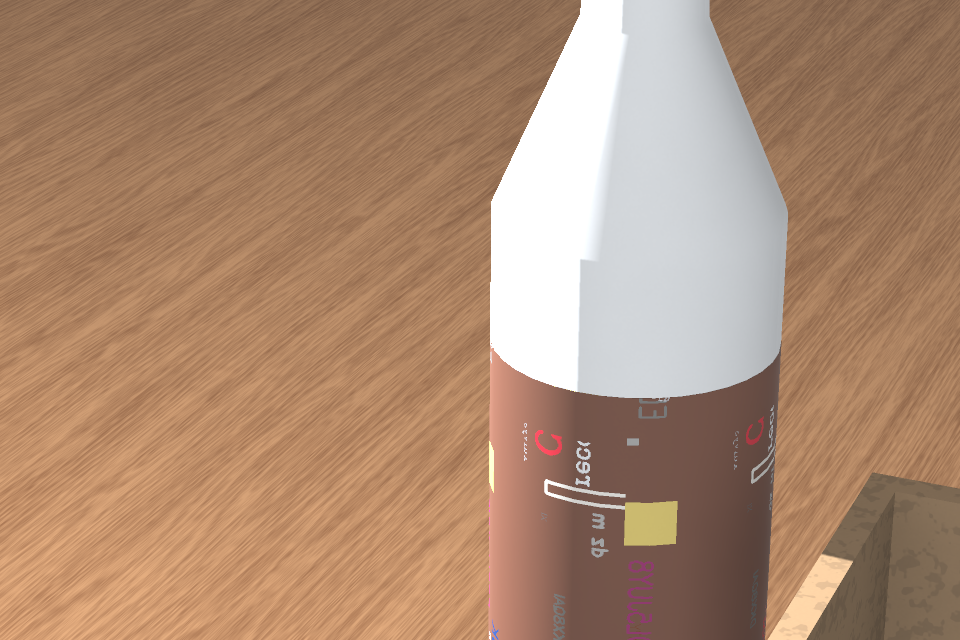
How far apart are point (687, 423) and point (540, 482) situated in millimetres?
43

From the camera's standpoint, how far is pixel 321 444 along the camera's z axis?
2.798m

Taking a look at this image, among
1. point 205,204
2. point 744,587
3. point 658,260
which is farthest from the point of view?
point 205,204

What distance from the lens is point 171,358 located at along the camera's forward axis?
3.003m

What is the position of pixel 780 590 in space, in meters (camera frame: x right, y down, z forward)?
(0.295, 0.265, 2.508)

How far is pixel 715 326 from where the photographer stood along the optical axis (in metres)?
0.631

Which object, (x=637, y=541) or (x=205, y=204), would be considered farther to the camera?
(x=205, y=204)

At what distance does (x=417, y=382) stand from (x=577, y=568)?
2.289 metres

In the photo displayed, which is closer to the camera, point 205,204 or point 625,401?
point 625,401

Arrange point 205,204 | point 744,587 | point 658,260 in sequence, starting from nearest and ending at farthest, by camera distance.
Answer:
point 658,260 < point 744,587 < point 205,204

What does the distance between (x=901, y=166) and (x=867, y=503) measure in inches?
118.47

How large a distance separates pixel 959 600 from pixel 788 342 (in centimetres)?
240.5

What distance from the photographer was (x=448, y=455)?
277.4 centimetres

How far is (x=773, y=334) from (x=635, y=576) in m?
0.071

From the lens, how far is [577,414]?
64.0cm

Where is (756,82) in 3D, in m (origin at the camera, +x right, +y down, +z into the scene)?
(0.427, -0.366, 3.943)

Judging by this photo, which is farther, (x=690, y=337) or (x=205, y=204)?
(x=205, y=204)

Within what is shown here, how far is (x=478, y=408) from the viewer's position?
2882 mm

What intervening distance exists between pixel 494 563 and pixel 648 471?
63 millimetres

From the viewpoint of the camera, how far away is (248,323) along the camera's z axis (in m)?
3.096

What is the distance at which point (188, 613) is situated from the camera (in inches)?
97.00

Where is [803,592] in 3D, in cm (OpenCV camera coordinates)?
(7.7, 6.5, 60.6)

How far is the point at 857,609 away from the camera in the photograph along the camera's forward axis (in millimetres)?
634
